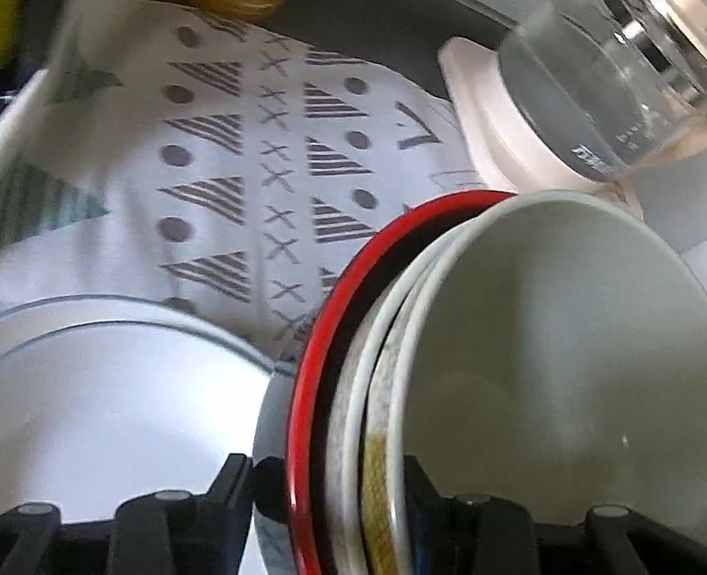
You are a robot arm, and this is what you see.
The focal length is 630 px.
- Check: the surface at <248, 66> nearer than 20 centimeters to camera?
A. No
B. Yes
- A. No
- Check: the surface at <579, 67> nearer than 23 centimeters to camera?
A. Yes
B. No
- B. No
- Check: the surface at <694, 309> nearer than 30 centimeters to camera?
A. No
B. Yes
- B. Yes
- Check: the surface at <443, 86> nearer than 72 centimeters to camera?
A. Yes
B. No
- A. Yes
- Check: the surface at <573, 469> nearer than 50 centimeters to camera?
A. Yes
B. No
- A. Yes
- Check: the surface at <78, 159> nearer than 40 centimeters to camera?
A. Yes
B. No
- A. Yes
